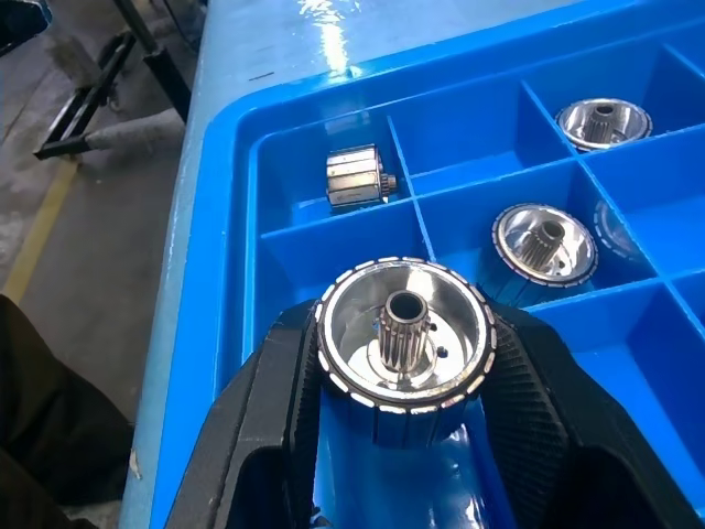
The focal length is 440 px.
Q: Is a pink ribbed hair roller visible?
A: No.
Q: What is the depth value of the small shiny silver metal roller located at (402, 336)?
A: 7.9 centimetres.
